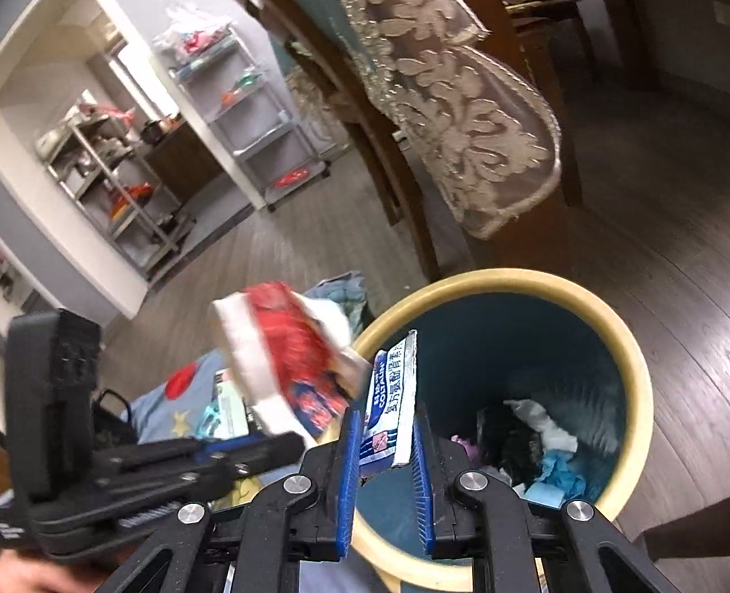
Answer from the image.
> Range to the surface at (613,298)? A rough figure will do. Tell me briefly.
It's about 488 mm away.
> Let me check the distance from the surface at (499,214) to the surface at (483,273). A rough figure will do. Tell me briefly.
I'd say 55 mm.
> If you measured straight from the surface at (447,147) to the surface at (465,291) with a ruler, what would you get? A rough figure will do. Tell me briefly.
Somewhere around 130 mm.
